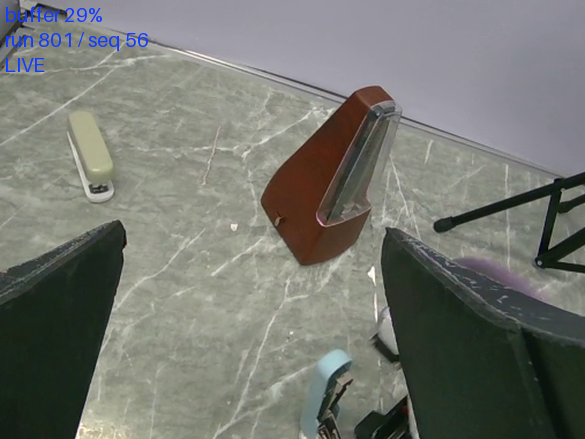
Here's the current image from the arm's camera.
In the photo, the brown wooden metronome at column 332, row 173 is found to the right of the gripper.
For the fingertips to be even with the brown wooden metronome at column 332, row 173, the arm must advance 0.215 metres.
